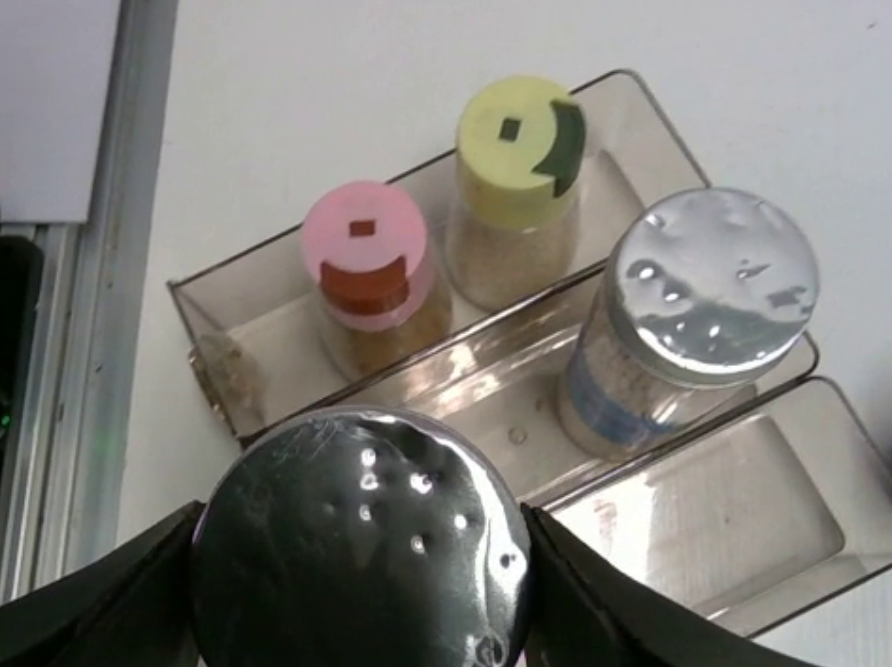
1. Jaw opening for the pink-lid jar @ (366, 245) in inches? Reply in plain English.
I'd say 1.7 in.
2. How wide do my fingers need to spread to hold the yellow lid @ (521, 132) in inches? Reply in plain English.
Roughly 1.7 in.
3. What's the distance from my viewpoint to the silver lid @ (713, 283) in inches? Reply in plain English.
Its depth is about 8.2 in.
4. Verify: width of the silver lid @ (713, 283) > 4 in?
no
